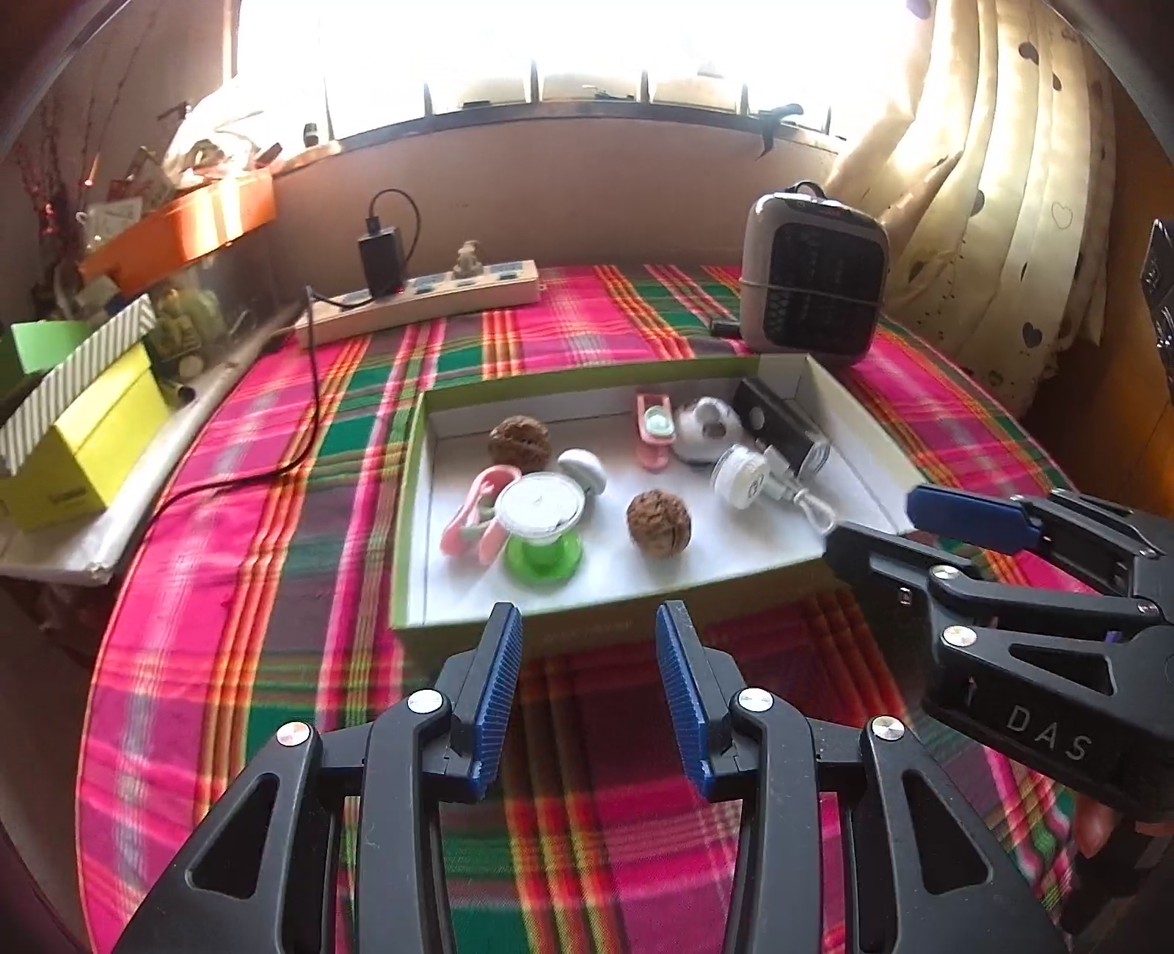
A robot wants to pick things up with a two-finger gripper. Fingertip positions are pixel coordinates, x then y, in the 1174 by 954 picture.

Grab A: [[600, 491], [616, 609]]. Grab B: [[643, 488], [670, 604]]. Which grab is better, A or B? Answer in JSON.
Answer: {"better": "B", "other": "slips"}

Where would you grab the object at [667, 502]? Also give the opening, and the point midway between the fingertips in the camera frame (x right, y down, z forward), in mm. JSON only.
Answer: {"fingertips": [[611, 543], [697, 531]], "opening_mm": 39, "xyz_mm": [30, 17, 197]}

